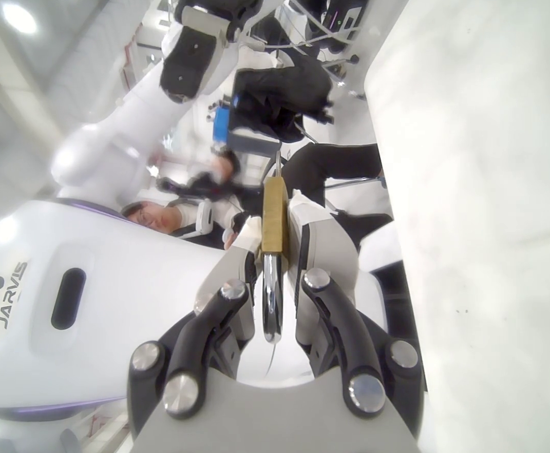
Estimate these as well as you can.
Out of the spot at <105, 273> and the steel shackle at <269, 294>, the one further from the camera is the spot at <105, 273>.
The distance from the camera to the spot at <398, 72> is 35.7cm.
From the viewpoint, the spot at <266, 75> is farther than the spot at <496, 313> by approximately 114.5cm.
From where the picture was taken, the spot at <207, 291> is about 8.8cm away.
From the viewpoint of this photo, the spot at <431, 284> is 26.9cm away.
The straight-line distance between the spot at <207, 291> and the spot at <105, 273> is 29.2cm.
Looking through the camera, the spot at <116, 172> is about 44.3cm away.
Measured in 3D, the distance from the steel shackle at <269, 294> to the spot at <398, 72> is 41.8cm.
